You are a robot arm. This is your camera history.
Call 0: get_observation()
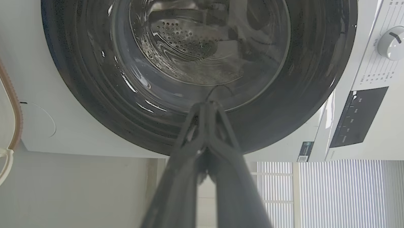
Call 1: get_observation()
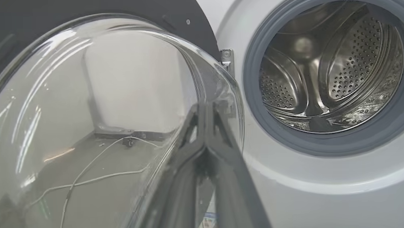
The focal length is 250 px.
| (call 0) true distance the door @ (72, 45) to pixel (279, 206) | 1.9 m |
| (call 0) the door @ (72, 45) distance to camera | 0.4 m |
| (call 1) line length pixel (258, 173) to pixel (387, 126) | 0.3 m |
